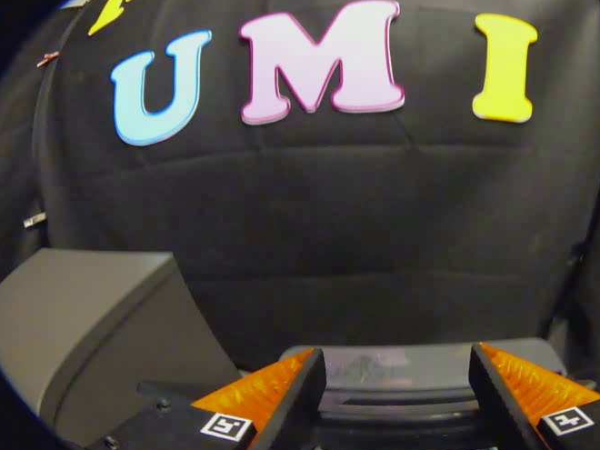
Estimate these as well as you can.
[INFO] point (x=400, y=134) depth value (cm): 55.6
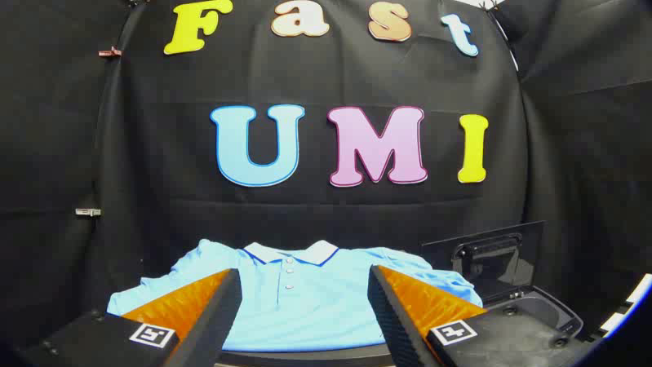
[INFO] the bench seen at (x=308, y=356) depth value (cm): 17.1
